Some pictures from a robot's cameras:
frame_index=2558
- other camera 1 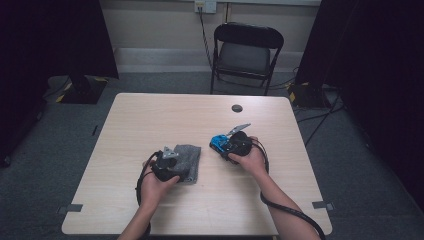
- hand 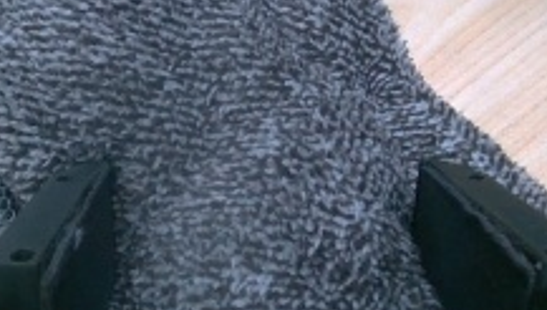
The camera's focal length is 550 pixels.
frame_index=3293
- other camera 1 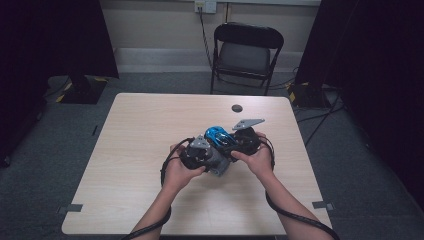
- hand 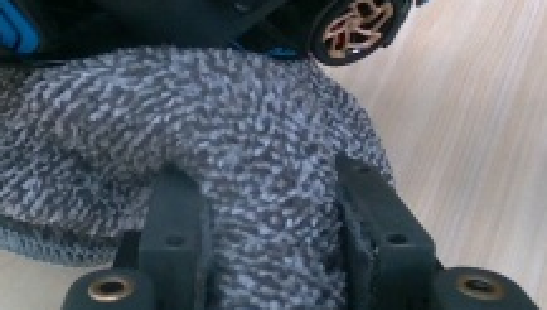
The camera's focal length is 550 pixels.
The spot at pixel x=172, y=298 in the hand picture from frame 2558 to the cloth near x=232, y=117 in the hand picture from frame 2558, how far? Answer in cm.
3.3 centimetres

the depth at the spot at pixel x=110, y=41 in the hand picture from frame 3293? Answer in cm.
9.3 centimetres

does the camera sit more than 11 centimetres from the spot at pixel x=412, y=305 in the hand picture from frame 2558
no

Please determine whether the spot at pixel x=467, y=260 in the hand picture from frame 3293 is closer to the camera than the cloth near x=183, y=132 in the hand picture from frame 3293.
no

